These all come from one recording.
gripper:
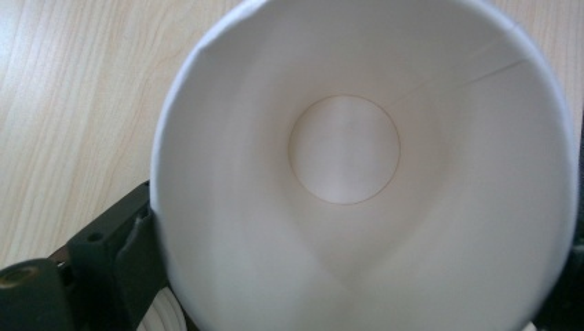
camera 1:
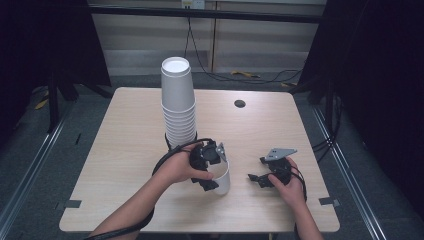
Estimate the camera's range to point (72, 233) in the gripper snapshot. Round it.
18cm from the camera.

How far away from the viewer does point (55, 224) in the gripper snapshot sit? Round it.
Close to 18cm.

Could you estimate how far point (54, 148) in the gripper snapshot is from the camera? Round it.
Estimated at 19cm.

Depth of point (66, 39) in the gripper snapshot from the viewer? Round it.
19cm from the camera.

